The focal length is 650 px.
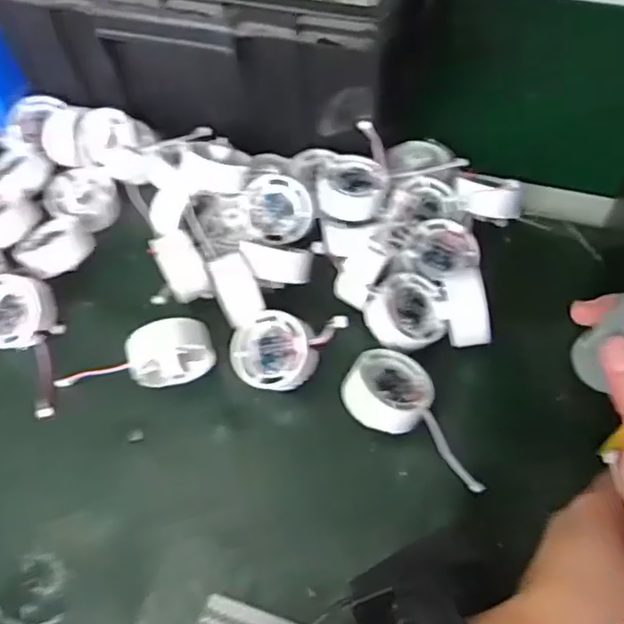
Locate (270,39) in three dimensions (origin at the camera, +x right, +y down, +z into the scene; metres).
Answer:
(-0.031, -0.205, 0.480)

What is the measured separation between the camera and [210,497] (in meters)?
0.441

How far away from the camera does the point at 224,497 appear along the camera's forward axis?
0.440 meters

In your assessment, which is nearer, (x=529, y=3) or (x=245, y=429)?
(x=245, y=429)

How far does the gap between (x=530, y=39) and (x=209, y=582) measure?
28.70 inches

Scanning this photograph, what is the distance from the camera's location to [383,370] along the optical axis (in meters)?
0.444

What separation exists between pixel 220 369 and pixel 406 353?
13.6 centimetres

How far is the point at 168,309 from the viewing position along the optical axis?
0.518 meters

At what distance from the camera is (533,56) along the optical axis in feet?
2.655

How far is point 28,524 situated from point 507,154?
0.749 m

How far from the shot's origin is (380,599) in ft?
1.130

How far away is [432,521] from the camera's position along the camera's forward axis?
0.413 m

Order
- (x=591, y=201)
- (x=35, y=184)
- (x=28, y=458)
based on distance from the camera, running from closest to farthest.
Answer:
(x=28, y=458) → (x=591, y=201) → (x=35, y=184)

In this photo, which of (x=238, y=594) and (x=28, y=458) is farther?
(x=28, y=458)

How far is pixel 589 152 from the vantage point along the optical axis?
31.44 inches

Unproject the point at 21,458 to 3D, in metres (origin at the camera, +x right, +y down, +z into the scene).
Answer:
(-0.201, 0.102, 0.454)

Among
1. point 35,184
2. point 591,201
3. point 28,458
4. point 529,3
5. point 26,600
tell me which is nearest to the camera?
point 26,600

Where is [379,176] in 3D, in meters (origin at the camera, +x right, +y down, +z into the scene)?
(0.055, -0.109, 0.520)

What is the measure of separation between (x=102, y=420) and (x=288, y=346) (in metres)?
0.144

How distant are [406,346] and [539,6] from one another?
1.808ft

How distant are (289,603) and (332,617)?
0.099ft

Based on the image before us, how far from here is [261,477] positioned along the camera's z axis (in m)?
0.445
